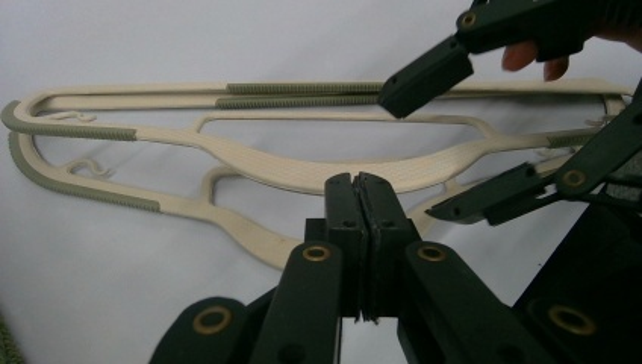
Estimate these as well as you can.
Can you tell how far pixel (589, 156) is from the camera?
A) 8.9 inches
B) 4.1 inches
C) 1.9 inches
B
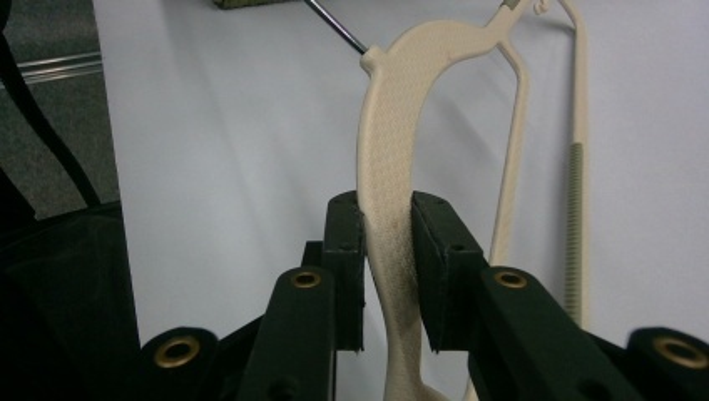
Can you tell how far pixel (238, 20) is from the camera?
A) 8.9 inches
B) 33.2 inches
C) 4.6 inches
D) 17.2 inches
A
